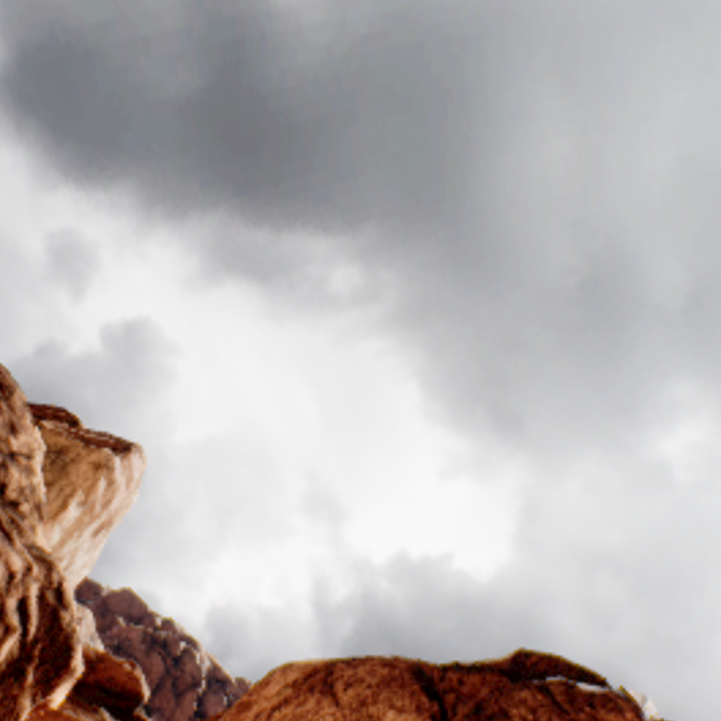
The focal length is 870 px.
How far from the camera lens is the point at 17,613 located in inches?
744

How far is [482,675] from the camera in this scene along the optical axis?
3618 centimetres

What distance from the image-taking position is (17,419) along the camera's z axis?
23512 millimetres

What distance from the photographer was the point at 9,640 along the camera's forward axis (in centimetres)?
1850

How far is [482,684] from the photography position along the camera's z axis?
35888 millimetres

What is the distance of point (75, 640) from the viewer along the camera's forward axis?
20.3m

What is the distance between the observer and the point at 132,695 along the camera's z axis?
151 ft

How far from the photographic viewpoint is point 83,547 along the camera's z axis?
39.8m

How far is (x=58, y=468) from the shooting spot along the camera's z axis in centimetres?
3629
